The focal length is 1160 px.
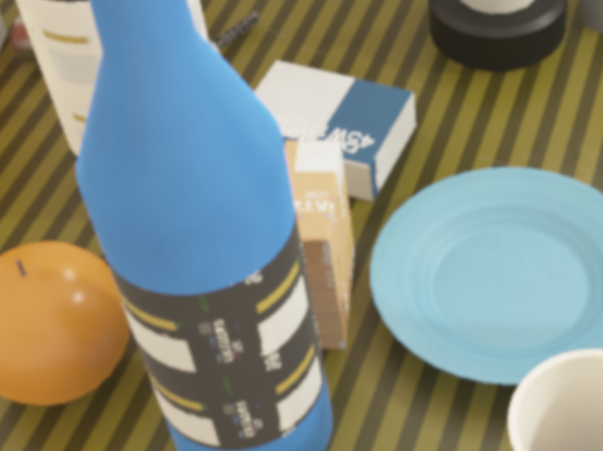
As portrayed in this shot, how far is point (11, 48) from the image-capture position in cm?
79.2

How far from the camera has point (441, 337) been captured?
0.578 meters

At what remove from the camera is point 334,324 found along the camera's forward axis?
57.8 cm

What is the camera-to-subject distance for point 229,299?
439 mm

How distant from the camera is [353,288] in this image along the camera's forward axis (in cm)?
61.9

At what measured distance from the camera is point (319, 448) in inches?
21.58

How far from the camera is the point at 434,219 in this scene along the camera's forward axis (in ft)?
2.061

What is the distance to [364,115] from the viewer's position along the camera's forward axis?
2.188ft
